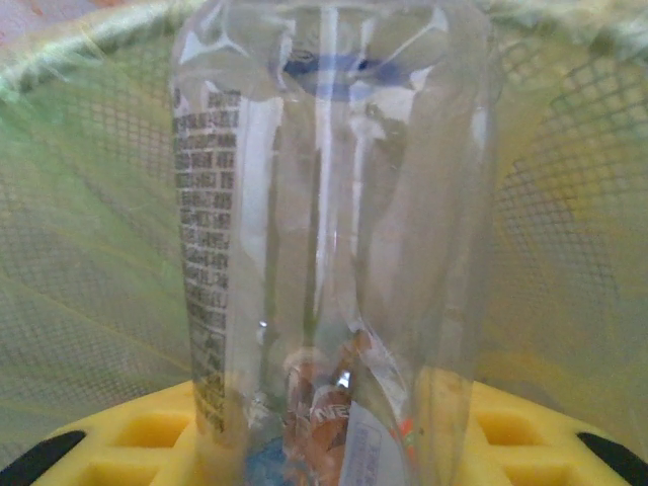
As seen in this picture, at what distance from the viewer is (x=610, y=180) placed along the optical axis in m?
0.079

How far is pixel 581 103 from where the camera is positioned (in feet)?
0.240

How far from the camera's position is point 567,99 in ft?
0.245

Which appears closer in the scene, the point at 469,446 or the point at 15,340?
the point at 469,446

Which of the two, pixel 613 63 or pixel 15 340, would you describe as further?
pixel 15 340

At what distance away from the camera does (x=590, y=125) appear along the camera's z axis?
7.4 centimetres

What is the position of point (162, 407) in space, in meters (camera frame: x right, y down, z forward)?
(-0.030, 0.030, 0.071)

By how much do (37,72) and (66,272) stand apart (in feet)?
0.254

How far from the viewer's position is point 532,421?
0.067 m

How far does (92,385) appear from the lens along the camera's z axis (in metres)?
0.183

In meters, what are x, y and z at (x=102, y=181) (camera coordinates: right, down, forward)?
(-0.079, -0.020, 0.138)

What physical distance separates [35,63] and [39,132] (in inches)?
0.81

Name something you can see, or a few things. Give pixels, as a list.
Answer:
- clear bottle [324, 254]

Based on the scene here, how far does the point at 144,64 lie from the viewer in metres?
0.111

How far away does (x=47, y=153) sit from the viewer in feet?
0.405

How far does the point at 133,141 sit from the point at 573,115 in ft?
0.411

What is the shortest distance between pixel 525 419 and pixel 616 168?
51 millimetres

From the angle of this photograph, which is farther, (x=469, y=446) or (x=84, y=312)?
(x=84, y=312)
